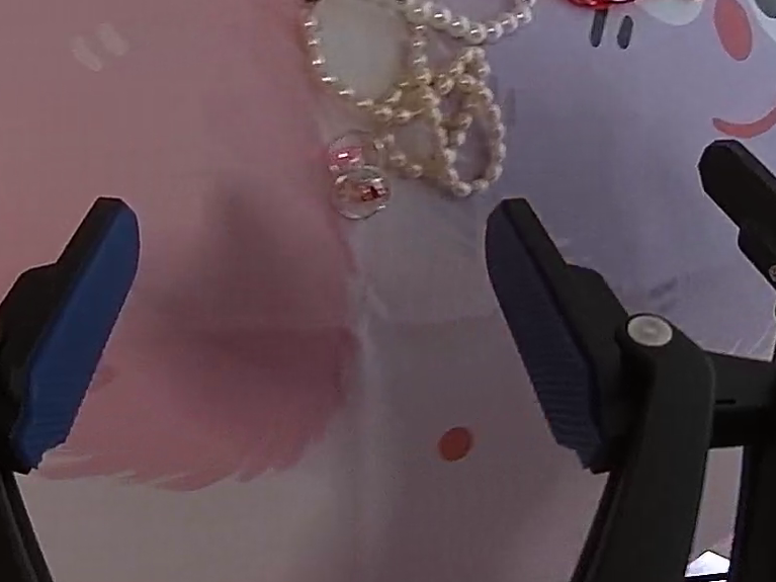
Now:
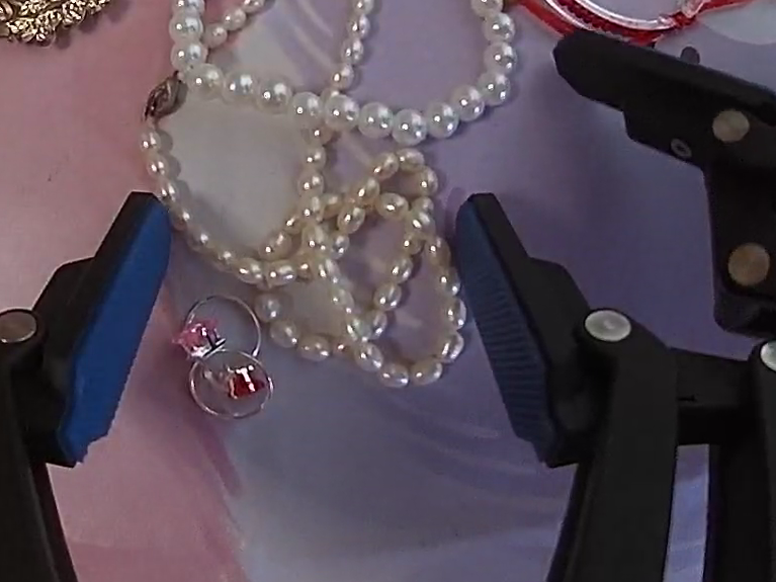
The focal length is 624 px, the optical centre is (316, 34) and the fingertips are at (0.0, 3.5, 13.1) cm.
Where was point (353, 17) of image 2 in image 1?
out of view
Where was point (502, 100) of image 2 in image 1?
[524, 25]
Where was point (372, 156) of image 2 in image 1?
[449, 47]
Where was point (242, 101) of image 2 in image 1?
out of view
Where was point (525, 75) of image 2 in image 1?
[536, 10]
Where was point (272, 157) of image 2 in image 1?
[391, 40]
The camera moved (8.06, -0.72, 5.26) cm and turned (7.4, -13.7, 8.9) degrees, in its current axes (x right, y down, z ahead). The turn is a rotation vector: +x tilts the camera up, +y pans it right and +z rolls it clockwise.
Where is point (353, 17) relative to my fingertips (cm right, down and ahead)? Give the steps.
Match in image 1: out of view, so can't triangulate
Estimated depth ≈ 14.6 cm
Right of the camera = (x − centre x) × depth / focal length = (353 − 316) × 14.6 / 624 = 0.9 cm
Down from the camera = (y − centre y) × depth / focal length = (17 − 34) × 14.6 / 624 = -0.4 cm
Offset = (right, down, depth) − fingertips = (0.9, -0.4, 14.6) − (0.0, 3.5, 13.1) = (0.9, -3.9, 1.5) cm
If I closed now, would that point be between the fingertips? no
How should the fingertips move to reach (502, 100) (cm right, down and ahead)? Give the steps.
Match in image 1: (524, 25)
Lens distortion: small
Corrected for the turn = (524, 25) rotated by (-7.4, 13.7, -8.9) degrees = (711, 61)
Parallax in x = 711 − 502 = 209 px
Pixels from centre = 711 − 316 = 395 px
Depth = (focal length × move right − pixels from centre × move ahead) / parallax = (624 × 8.06 − 395 × 5.26) / 209 = (5029.44 − 2077.7) / 209 = 2951.74 / 209 = 14.1 cm
Right of the camera ≈ 4.4 cm
Down from the camera ≈ 1.6 cm
Offset = (right, down, depth) − fingertips = (4.4, 1.6, 14.1) − (0.0, 3.5, 13.1) = (4.4, -1.9, 1.0) cm
If I closed now, would that point be between the fingertips? maybe
